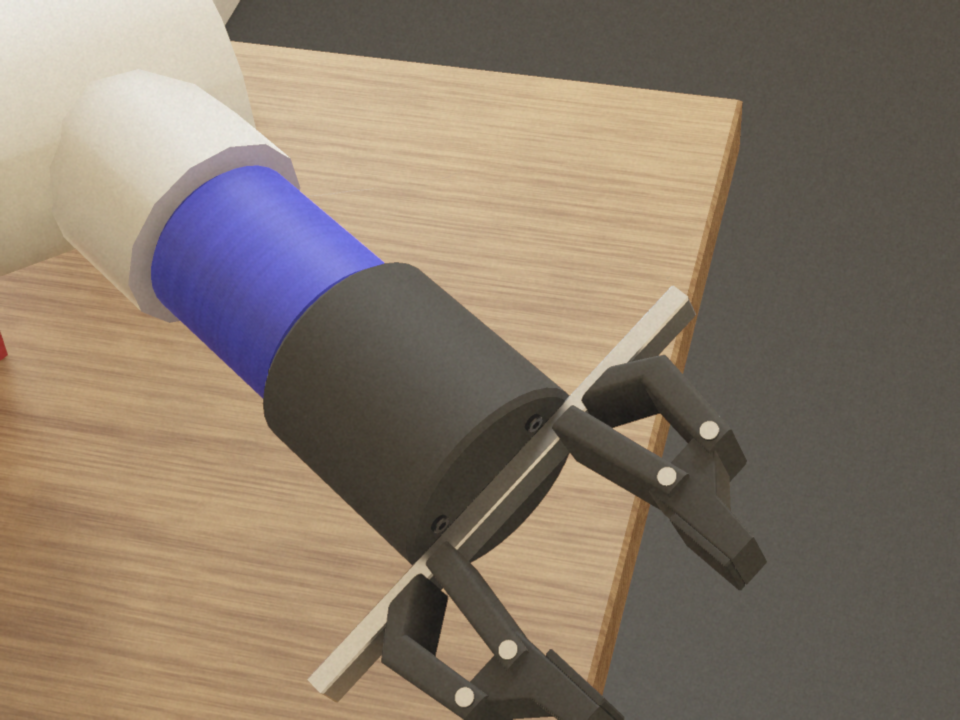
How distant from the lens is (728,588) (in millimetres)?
1471

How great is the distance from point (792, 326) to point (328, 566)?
111.8cm

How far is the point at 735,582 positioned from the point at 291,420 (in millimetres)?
119

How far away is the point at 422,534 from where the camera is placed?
0.451 metres

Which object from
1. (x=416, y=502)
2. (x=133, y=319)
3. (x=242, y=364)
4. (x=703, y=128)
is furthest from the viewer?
(x=703, y=128)

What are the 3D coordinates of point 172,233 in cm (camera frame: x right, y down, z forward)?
(-8.3, -3.4, 49.5)

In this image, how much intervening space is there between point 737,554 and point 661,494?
0.024 meters

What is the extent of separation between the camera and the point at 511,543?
2.042ft

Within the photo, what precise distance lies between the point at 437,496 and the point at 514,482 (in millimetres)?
23

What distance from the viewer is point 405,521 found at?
0.446m

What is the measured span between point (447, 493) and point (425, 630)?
0.036 m

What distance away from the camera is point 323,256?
481mm

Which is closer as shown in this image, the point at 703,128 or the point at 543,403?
the point at 543,403

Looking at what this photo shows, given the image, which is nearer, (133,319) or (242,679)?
(242,679)

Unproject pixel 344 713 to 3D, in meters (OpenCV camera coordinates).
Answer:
(-0.043, 0.111, 0.577)

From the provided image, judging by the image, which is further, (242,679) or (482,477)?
(242,679)

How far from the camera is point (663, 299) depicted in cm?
46.4

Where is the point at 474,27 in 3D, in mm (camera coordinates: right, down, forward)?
(-6, -369, 2040)

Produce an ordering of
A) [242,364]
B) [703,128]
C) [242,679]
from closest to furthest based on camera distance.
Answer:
[242,364], [242,679], [703,128]

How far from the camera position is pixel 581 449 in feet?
1.485

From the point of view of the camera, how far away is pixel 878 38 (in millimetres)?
1990

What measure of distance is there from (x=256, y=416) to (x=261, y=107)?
187 mm

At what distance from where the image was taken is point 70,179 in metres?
0.510
